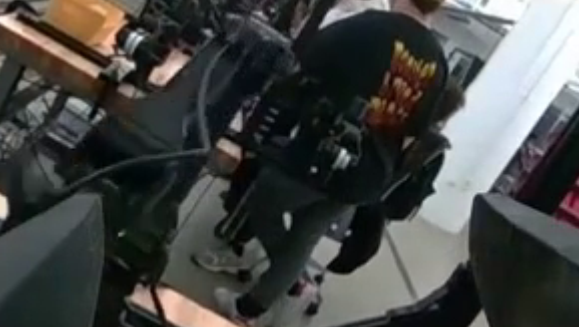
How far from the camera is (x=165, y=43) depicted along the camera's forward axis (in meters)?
1.734

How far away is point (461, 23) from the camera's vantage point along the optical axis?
17.696ft

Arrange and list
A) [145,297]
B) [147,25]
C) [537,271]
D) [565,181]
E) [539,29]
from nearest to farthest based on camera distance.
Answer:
[537,271]
[565,181]
[145,297]
[147,25]
[539,29]

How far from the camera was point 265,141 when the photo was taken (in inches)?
79.40

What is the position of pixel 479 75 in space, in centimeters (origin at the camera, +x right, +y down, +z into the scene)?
(150.0, -71.1, 526.4)

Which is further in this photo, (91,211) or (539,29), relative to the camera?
(539,29)

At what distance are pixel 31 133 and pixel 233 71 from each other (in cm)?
224.0

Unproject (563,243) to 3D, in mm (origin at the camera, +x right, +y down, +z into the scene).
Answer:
(36, 10, 89)

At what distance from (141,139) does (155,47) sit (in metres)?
1.219

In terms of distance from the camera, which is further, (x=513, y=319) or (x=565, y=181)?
(x=565, y=181)

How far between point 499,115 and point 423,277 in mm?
1544

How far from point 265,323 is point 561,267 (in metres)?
2.947

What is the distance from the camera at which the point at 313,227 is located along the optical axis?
2.749 meters

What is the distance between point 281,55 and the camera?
2.256ft

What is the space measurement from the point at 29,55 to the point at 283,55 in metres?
1.237

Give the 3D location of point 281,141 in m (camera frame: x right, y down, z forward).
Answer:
(-0.029, -0.070, 1.986)

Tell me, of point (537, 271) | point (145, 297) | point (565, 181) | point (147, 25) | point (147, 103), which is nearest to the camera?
point (537, 271)

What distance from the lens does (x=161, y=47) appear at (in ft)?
5.655

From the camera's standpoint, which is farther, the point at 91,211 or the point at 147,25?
the point at 147,25

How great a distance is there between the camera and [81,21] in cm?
187.0

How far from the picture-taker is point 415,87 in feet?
6.851

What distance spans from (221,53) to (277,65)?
8.4 centimetres

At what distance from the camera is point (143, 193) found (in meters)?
0.566
